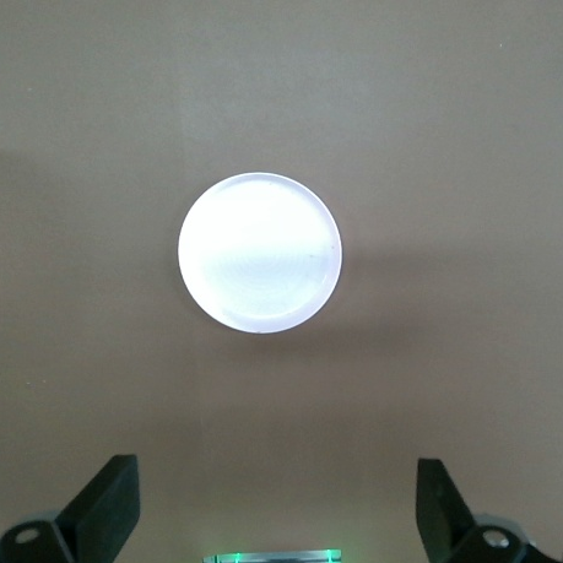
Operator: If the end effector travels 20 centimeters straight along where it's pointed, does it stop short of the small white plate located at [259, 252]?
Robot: yes
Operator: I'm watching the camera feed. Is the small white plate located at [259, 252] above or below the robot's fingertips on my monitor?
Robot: above
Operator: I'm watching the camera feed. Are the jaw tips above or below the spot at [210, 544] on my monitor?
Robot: above
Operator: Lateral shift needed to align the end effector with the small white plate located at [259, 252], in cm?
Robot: 4.8 centimeters left
